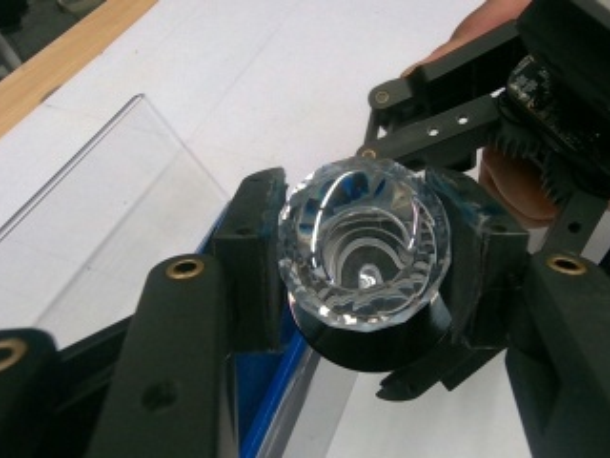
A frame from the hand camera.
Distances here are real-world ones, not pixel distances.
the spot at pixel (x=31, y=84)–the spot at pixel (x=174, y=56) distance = 5.8 in
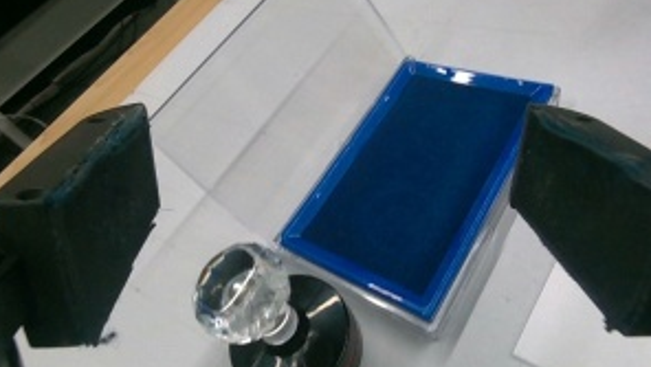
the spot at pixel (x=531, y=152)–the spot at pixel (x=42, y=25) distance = 67.8 in
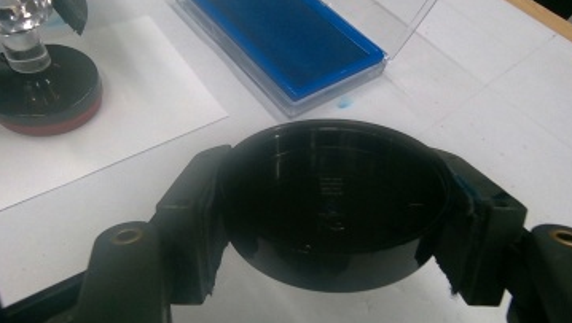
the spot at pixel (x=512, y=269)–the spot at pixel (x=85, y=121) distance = 7.5 in
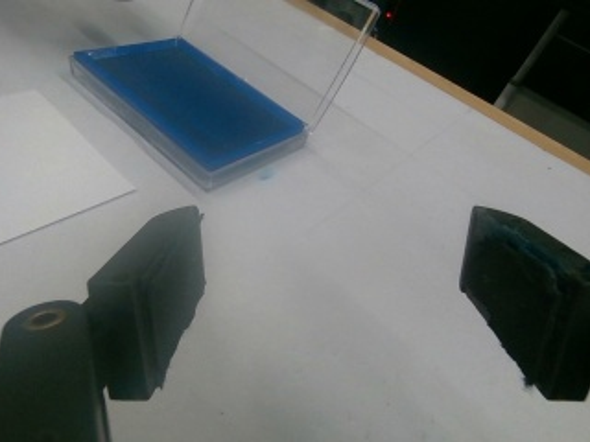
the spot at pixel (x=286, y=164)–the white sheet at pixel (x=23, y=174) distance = 5.5 in
